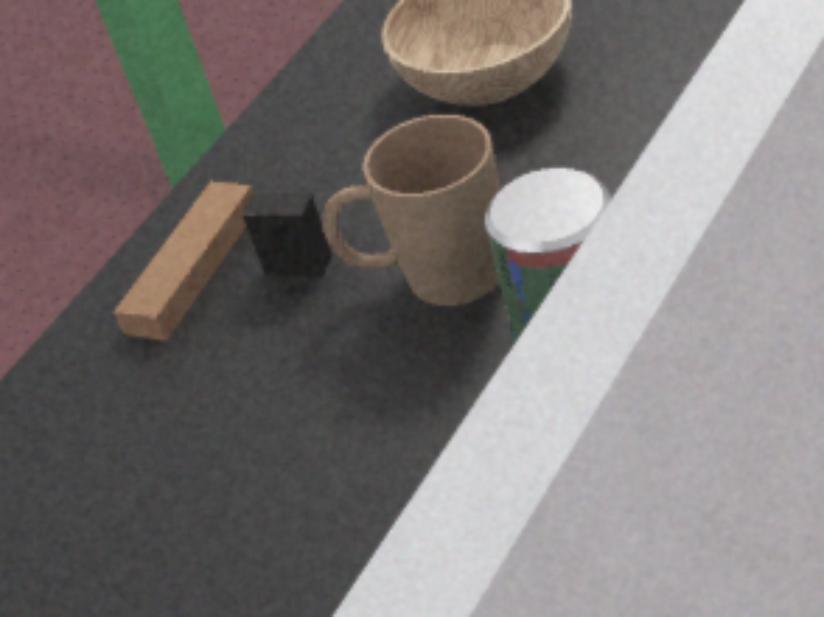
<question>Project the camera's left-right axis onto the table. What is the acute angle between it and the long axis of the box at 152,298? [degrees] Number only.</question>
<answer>66</answer>
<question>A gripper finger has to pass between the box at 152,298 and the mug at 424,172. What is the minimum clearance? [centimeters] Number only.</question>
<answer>11.2</answer>
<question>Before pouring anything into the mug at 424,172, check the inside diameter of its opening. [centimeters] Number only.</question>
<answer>7.7</answer>
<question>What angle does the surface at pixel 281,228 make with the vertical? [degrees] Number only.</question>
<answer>1</answer>
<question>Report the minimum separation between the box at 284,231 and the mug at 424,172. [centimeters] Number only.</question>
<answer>2.7</answer>
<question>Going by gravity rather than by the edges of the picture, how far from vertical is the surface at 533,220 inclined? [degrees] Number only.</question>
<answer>90</answer>
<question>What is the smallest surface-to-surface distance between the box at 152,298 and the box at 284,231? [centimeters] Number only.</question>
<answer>3.7</answer>
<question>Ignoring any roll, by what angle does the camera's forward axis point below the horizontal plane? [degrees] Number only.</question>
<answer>41</answer>
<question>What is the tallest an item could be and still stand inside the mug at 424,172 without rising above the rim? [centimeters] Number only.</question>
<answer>9.5</answer>
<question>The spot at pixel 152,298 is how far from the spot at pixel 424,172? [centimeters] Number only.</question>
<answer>20.6</answer>
